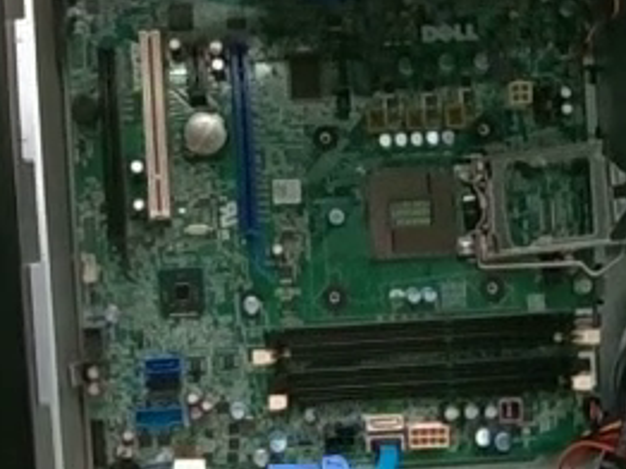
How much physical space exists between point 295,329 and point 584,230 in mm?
143

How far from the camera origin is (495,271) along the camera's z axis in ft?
1.48

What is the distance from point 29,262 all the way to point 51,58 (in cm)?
16.0

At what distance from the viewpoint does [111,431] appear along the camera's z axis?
43.6 cm

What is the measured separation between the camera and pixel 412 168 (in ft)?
1.48

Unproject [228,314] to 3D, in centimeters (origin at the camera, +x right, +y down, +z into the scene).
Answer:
(-4.0, 3.8, 44.3)

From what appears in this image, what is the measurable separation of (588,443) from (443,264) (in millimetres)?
105

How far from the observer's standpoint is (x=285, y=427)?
0.44 m

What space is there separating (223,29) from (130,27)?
1.72 inches

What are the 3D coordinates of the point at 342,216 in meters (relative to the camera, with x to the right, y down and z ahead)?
(0.014, -0.008, 0.446)

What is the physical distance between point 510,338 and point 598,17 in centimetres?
15.6

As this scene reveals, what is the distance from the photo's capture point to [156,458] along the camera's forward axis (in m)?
0.43

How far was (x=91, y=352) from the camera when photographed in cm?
43.2

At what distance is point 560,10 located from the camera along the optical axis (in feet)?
1.51

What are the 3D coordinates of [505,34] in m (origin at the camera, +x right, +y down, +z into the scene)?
(0.090, -0.093, 0.458)

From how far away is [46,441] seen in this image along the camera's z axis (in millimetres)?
289

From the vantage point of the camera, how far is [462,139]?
0.45 metres

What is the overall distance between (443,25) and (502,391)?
174mm
